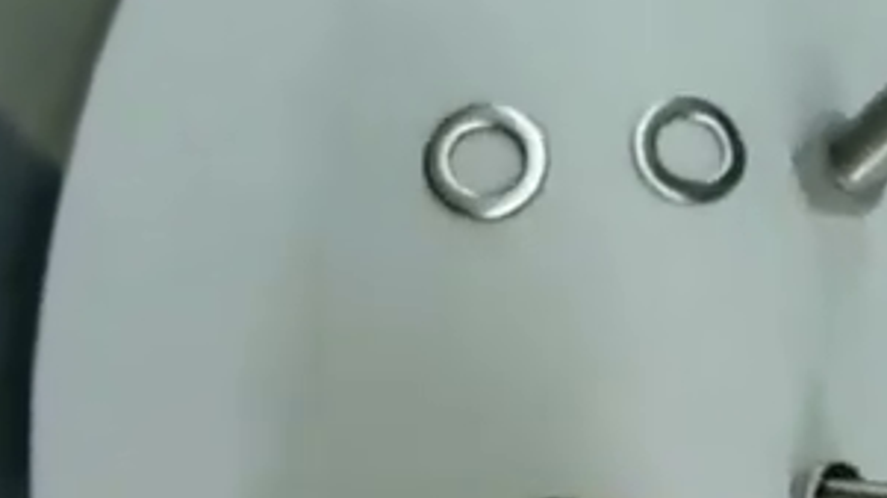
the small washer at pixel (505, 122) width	3.4 cm
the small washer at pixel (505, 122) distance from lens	18.1 cm
